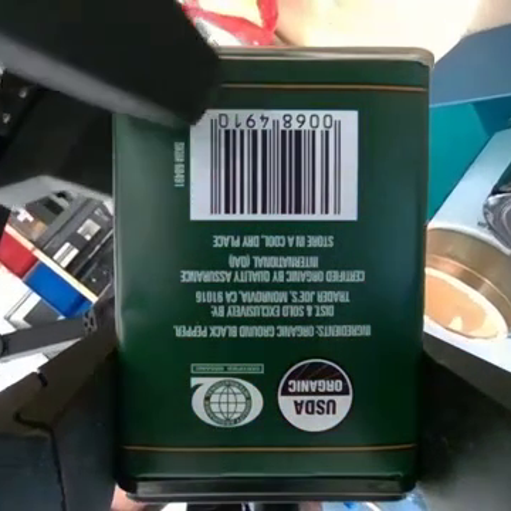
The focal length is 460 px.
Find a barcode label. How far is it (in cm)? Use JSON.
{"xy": [273, 156], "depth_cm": 7.9}
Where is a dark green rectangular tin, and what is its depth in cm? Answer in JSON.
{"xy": [213, 444], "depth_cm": 8.1}
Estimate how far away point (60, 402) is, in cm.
6.5
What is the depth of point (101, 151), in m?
0.147
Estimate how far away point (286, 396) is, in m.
0.081
